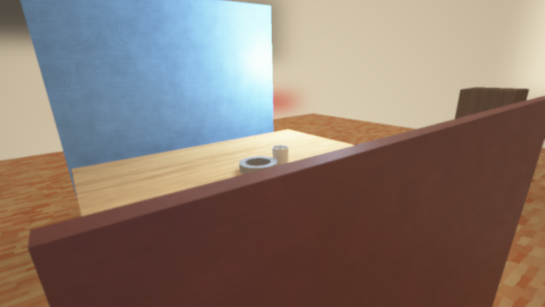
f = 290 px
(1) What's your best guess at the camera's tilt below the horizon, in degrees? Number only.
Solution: 16
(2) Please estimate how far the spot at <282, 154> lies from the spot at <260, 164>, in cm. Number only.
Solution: 7
